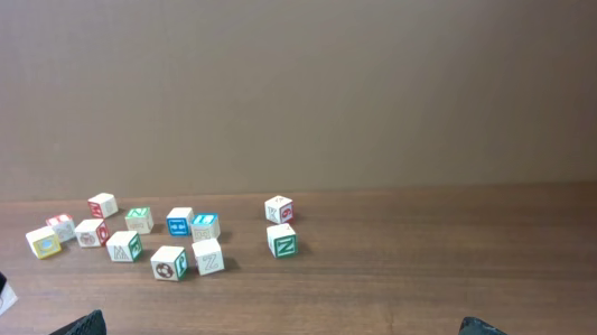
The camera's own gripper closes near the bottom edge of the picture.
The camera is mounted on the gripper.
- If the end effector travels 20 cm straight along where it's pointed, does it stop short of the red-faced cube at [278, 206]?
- Yes.
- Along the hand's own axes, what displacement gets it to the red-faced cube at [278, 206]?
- Left 0.7 cm, down 15.4 cm, forward 40.0 cm.
